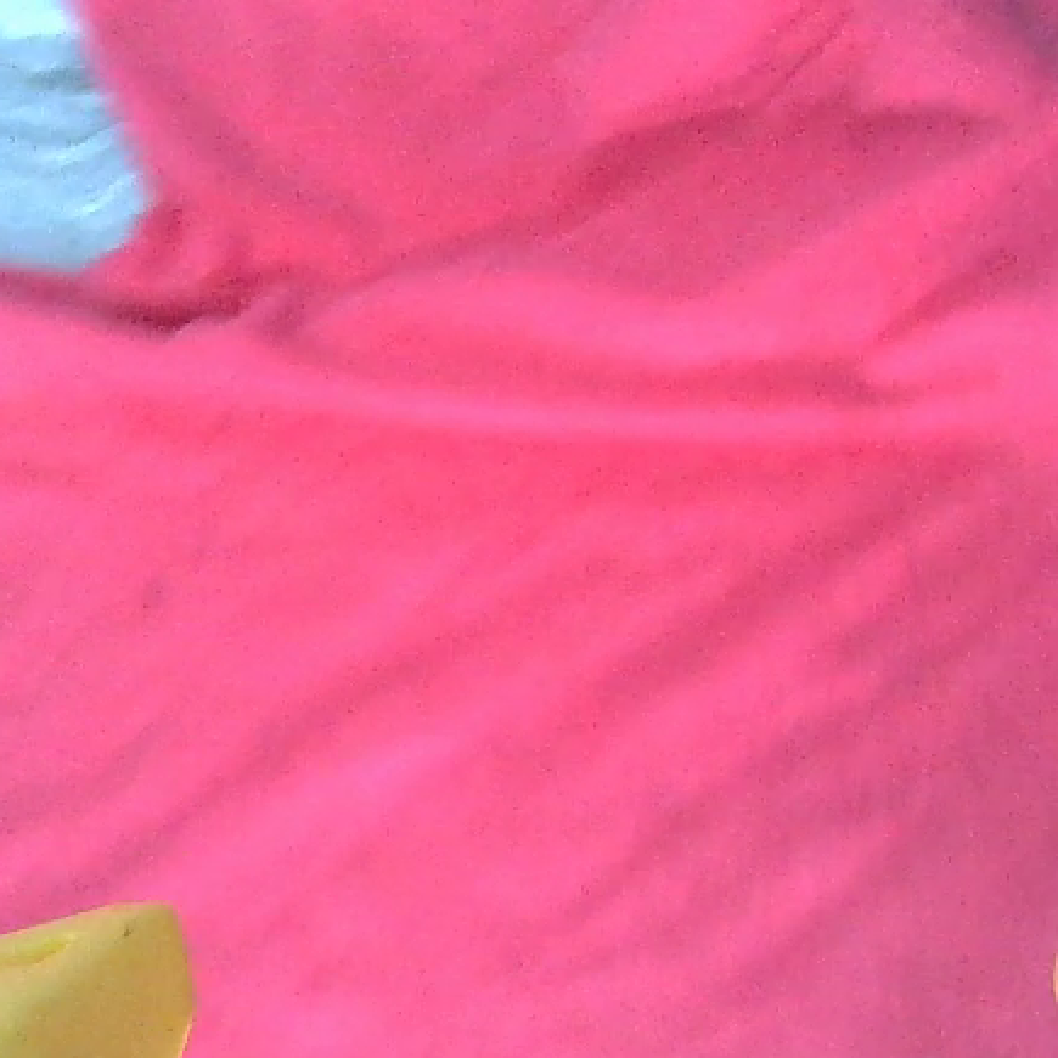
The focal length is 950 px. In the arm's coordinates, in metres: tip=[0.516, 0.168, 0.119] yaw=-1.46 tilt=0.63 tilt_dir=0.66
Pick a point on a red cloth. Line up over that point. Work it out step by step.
Red cloth: at (662, 511)
Where the gripper would land: (803, 800)
Gap right in the picture ≈ -0.027 m
Gap up in the picture ≈ 0.059 m
Picture right, in the arm's axes = (cos(yaw), sin(yaw)) = (cos(-1.46), sin(-1.46)) = (0.111, -0.994)
Picture up, in the arm's axes = (-sin(yaw), cos(yaw)) = (0.994, 0.111)
Move = gap right * picture right + gap up * picture up = -0.027 * (0.111, -0.994) + 0.059 * (0.994, 0.111) = (0.056, 0.033) m
New position = tip + move = (0.516, 0.168) + (0.056, 0.033) = (0.572, 0.201) m
Distance to move = sqrt(0.056^2 + 0.033^2) = 0.065 m
Lined up before the move (within 0.02 m)? 0.065 >= 0.02, so no
